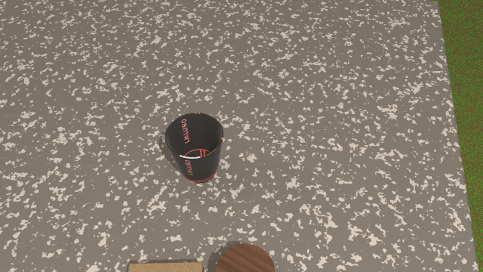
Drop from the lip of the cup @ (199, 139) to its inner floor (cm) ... 4.2
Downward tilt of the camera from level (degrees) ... 51
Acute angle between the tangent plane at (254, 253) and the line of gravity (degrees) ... 90
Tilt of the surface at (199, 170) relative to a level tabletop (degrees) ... 81
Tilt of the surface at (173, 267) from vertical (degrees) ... 88
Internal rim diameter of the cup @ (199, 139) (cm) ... 4.6
